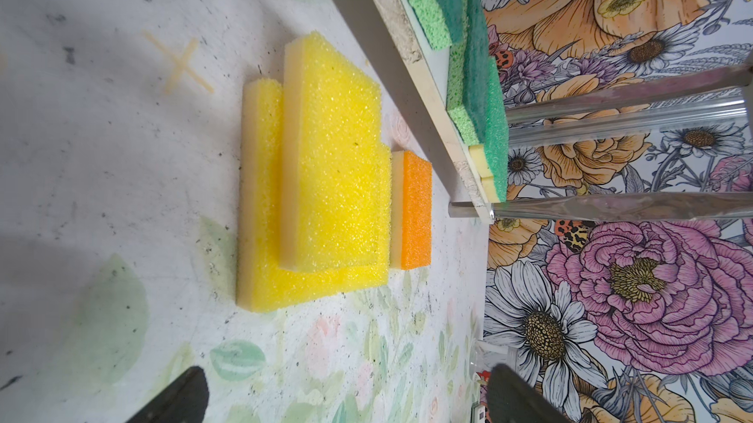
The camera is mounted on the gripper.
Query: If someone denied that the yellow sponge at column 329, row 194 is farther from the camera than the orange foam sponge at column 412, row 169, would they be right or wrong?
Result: right
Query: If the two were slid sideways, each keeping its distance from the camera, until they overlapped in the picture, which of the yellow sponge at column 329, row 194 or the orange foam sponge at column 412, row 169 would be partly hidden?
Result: the orange foam sponge
